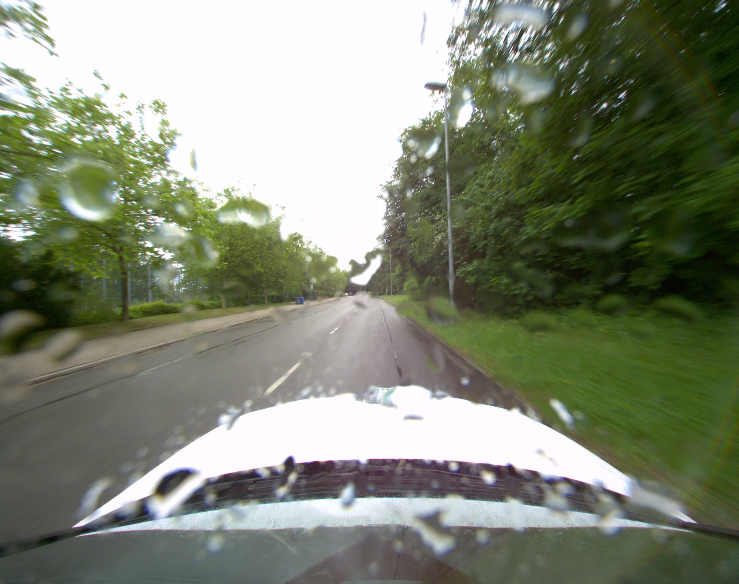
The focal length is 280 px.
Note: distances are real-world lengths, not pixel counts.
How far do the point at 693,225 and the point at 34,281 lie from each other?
20.1m

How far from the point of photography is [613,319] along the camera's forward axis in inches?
245

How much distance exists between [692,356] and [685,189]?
221cm

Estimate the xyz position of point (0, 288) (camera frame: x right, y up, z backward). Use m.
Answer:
(-13.81, 0.07, -10.21)

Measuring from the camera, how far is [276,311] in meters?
24.6

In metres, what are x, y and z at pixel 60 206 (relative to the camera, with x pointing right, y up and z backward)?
(-7.35, 1.93, -6.46)

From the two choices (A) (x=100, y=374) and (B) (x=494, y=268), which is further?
(B) (x=494, y=268)

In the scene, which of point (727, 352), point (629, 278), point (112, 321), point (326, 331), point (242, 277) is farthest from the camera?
point (242, 277)

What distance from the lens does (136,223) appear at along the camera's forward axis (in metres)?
10.7

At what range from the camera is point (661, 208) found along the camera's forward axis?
4.15 meters

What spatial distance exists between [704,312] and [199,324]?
18.0 m

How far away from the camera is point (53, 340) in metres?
9.37

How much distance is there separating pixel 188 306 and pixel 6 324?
13005 mm

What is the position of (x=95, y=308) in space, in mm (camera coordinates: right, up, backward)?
(-15612, -1026, -15490)

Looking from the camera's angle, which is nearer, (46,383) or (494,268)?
(46,383)

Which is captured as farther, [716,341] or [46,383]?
[46,383]

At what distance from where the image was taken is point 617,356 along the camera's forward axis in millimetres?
4007

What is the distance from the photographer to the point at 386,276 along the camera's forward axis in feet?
251

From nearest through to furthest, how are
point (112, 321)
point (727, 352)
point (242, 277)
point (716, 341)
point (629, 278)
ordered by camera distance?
point (727, 352)
point (716, 341)
point (629, 278)
point (112, 321)
point (242, 277)

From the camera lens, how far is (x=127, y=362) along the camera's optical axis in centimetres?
684

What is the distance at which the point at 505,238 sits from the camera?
894 cm

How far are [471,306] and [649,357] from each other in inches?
404

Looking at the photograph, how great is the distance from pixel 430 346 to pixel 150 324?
14.2 m
